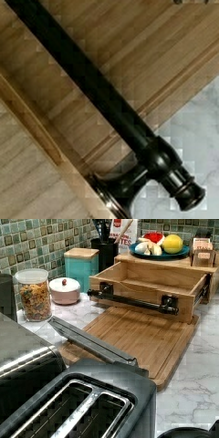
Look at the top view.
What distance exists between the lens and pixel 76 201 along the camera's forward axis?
1.366ft

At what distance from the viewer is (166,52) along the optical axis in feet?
1.408

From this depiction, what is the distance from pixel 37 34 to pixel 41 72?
6.1 cm

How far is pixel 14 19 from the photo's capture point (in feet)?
1.431

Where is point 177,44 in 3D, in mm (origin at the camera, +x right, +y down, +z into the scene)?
(62, -59, 429)

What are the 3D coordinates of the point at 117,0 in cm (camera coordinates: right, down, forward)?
(0.8, -10.2, 43.4)

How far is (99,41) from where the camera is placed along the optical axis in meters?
0.432

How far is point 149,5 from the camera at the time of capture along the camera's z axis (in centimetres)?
43.3

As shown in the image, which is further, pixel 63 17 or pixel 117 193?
pixel 63 17

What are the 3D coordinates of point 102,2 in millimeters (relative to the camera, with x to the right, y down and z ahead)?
(-6, -100, 435)

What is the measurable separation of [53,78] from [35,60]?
0.024 meters

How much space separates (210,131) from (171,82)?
58 mm

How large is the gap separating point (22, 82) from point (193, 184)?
0.181 metres

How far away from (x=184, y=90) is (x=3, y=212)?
7.65 inches

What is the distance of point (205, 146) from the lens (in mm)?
433

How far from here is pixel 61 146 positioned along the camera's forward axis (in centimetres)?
35.6

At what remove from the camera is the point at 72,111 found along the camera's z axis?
0.430 metres

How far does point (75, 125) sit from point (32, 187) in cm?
6.7

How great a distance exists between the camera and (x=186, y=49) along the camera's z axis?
42.9 cm
